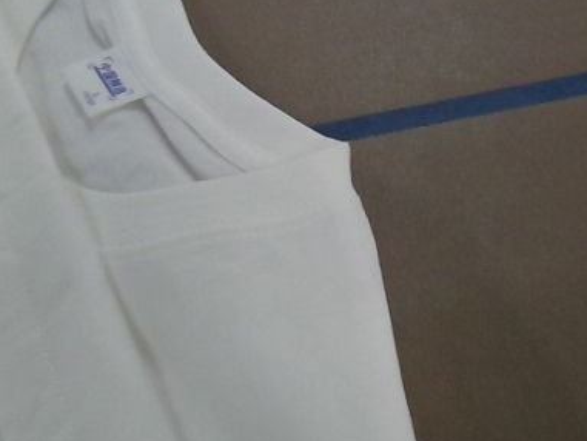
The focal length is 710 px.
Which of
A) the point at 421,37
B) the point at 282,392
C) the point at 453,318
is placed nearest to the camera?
the point at 282,392

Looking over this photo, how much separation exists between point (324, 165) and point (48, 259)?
0.101 metres

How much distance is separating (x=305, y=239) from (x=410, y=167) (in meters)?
0.055

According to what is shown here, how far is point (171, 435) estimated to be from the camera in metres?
0.227

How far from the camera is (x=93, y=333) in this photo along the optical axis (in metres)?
0.241

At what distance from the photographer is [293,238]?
0.806 feet

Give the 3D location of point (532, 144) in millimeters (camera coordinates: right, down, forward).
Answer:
(92, -30, 271)

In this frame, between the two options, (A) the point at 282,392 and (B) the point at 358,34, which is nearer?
(A) the point at 282,392

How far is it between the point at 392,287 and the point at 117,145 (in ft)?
0.372

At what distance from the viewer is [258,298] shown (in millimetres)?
237

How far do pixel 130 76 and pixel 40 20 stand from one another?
0.047 metres

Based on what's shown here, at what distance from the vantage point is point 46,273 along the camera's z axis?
9.88 inches

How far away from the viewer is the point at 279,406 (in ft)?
0.722

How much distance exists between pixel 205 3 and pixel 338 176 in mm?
107

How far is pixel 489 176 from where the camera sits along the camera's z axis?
0.875 feet

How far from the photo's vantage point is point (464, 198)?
0.264 m

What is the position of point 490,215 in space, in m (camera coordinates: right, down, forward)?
(0.073, -0.002, 0.260)

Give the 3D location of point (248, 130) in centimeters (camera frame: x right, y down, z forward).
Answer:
(-1.6, -3.3, 26.9)

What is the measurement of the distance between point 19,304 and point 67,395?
3.7cm

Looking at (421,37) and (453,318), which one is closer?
(453,318)

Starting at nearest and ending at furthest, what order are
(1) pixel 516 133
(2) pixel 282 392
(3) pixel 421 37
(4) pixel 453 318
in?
(2) pixel 282 392 < (4) pixel 453 318 < (1) pixel 516 133 < (3) pixel 421 37

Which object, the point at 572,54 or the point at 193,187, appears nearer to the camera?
the point at 193,187

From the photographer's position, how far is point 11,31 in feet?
0.963
